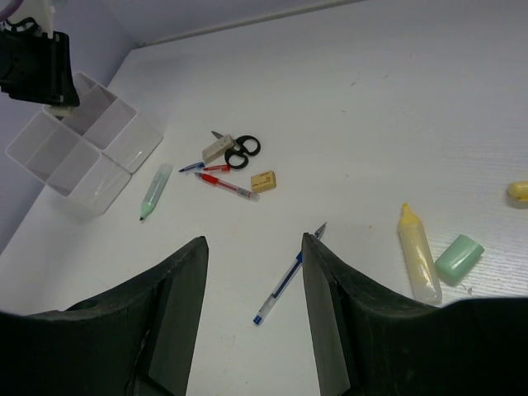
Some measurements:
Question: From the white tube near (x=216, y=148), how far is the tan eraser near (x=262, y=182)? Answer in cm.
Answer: 11.5 cm

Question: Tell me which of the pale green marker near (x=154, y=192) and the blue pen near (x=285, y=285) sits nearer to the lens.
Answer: the blue pen

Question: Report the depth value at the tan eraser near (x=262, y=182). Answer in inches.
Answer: 17.3 in

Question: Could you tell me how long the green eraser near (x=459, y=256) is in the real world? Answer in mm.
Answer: 47 mm

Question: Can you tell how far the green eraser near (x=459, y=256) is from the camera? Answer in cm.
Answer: 29.4 cm

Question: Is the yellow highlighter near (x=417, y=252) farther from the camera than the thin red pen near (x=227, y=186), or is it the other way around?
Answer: the thin red pen

